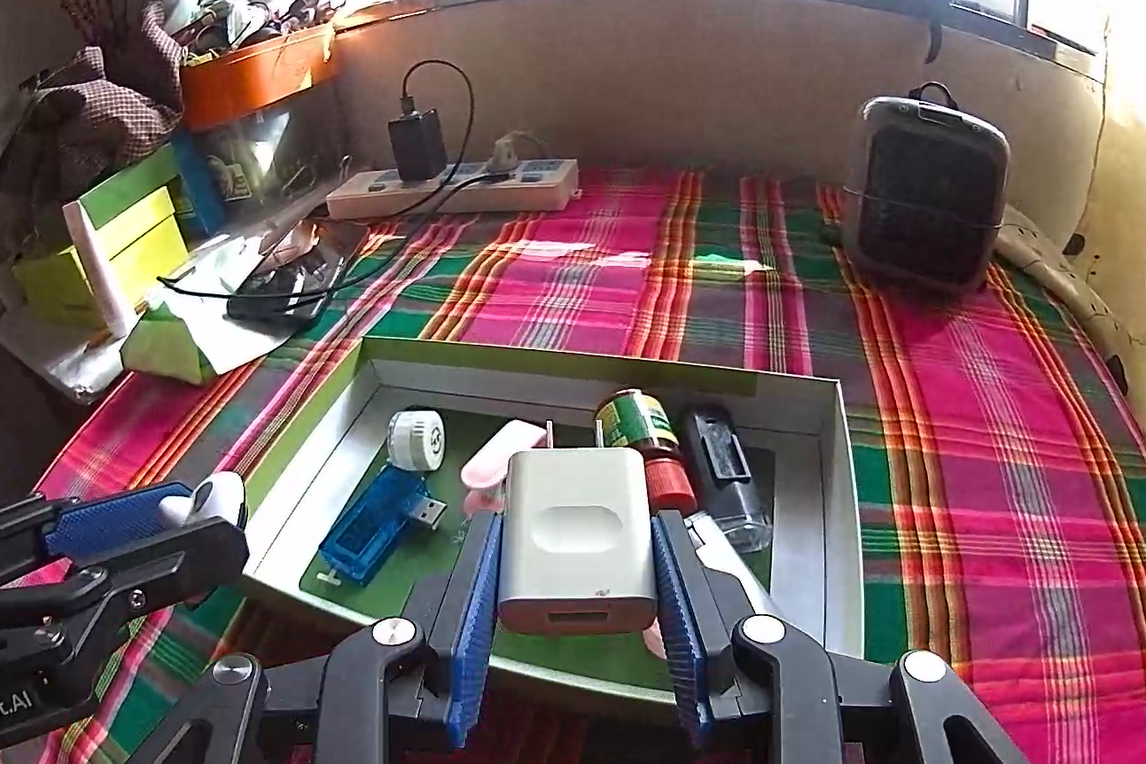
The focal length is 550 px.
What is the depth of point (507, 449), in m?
0.220
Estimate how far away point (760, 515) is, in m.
0.189
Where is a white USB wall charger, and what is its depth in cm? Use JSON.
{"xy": [578, 534], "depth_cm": 10.9}
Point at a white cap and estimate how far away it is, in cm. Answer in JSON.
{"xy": [416, 438], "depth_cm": 22.7}
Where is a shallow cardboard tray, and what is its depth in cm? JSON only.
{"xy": [835, 504], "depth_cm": 19.4}
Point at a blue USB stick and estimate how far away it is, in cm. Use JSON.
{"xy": [374, 518], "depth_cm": 21.0}
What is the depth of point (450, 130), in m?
0.595
